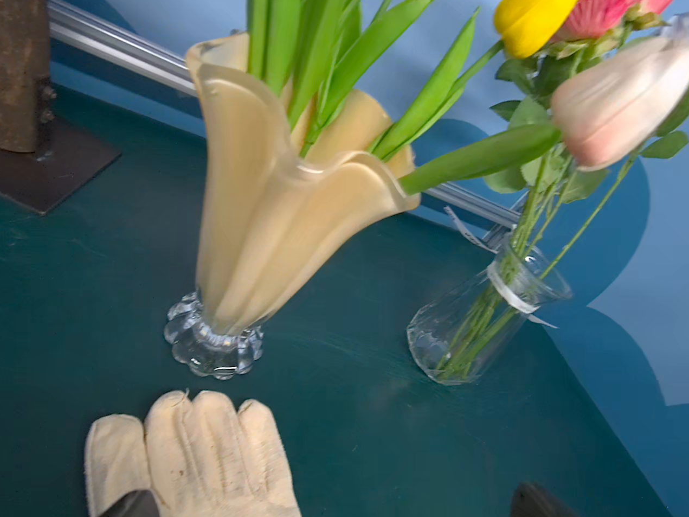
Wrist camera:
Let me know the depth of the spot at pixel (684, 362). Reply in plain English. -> Its depth is about 0.593 metres.
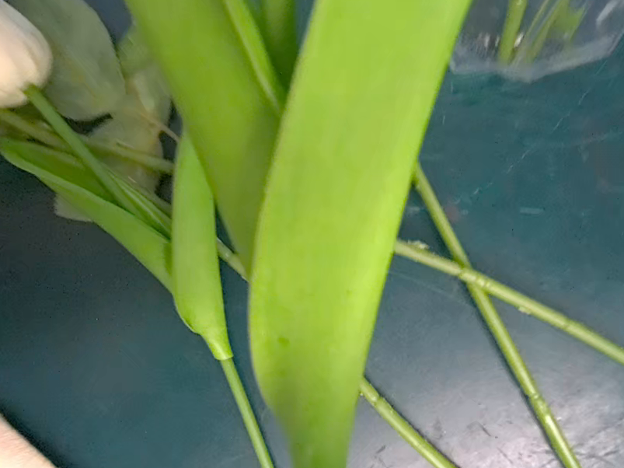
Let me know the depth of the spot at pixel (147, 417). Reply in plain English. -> Its depth is about 0.220 metres.
